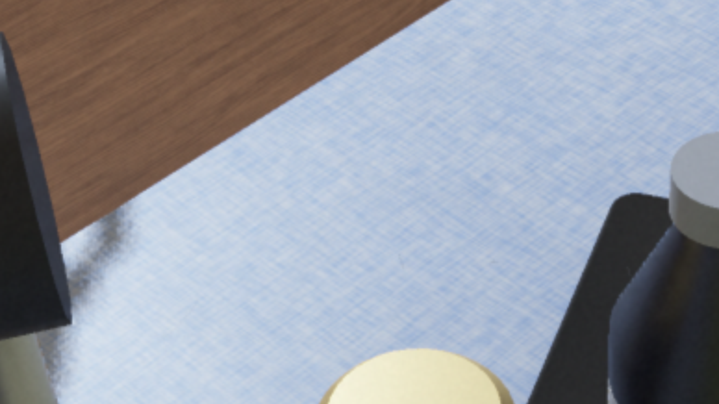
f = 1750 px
(1) From this vantage point, how far off is the bottle at x=708, y=388? Tell me briefly.
Solution: Close to 44.3 centimeters.
(2) Judging from the image, how far is the bottle at x=708, y=388 from point x=380, y=371? Tell me briefly.
Solution: Approximately 8.5 centimeters.
(3) Distance of point x=464, y=388 from the lens? Answer in a sentence.
Solution: The camera is 45.1 centimeters from point x=464, y=388.
(4) Depth to point x=668, y=62, please. Tell me briefly.
Solution: 76.7 centimeters, roughly.
(5) Figure out whether point x=449, y=341 or point x=380, y=371 is nearer the camera. Tell me briefly.
Solution: Should be point x=380, y=371.
(6) I need the actual distance from point x=104, y=117 to point x=449, y=341, not the on-screen one. Tell me briefly.
Solution: approx 150.6 centimeters
(7) From the camera's point of view, which is nearer: point x=104, y=117 or point x=223, y=332? Tell me briefly.
Solution: Point x=223, y=332, by the look of it.
(8) Along the viewing direction, how far away is point x=688, y=195? Answer in a sentence.
Solution: The depth is 42.4 centimeters.
